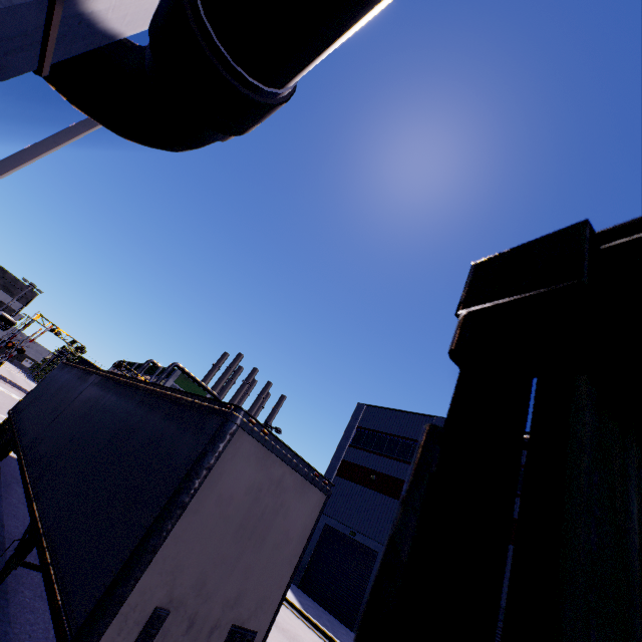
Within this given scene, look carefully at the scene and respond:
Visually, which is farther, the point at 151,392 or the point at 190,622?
the point at 151,392

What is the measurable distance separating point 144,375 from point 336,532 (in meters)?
59.4

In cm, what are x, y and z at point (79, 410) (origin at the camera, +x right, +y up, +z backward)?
(-629, -234, -837)

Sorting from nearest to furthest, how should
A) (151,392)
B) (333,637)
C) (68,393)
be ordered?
(151,392), (68,393), (333,637)

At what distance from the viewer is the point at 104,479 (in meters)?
5.11

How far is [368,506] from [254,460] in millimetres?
23459

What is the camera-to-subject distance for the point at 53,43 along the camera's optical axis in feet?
8.88

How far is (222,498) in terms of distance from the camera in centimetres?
424

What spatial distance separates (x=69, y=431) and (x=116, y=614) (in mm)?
5774

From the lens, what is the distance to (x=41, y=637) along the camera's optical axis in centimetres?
521

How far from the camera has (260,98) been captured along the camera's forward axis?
2891 millimetres

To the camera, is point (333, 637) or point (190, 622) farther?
point (333, 637)

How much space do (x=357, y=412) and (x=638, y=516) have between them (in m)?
31.7

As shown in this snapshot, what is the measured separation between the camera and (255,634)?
4.51 metres

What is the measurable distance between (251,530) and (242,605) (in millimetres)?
948

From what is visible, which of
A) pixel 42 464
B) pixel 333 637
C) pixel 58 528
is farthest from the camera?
pixel 333 637

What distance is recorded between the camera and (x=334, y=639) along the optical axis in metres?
15.1

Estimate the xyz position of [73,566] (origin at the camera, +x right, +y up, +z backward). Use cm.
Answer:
(-309, -307, -401)

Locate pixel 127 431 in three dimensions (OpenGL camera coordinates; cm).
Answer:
(-355, -204, -589)

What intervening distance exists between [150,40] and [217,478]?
4735 mm

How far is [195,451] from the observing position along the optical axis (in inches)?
170

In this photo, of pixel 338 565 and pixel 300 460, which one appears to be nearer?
pixel 300 460

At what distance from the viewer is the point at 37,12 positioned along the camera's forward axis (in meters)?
2.38
